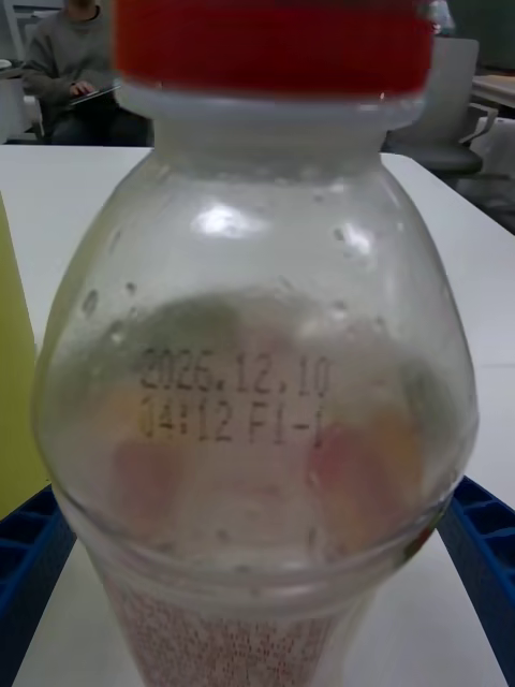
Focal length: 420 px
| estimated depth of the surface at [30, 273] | 39.1 centimetres. |
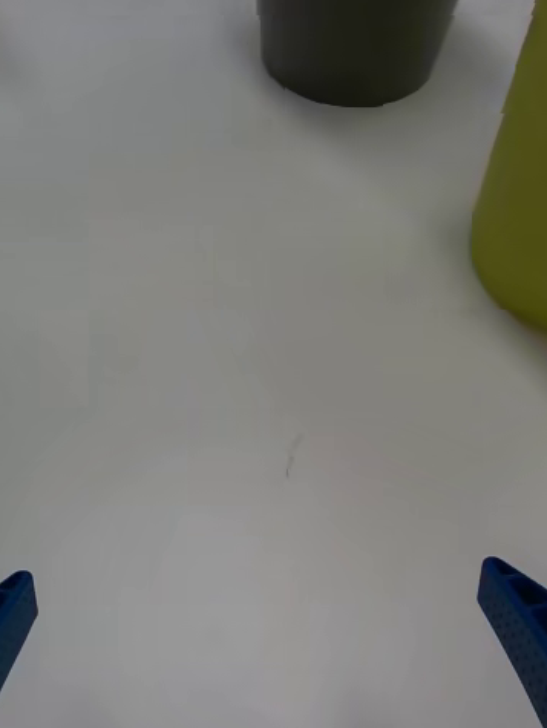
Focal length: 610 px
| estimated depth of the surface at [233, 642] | 26.6 centimetres. |
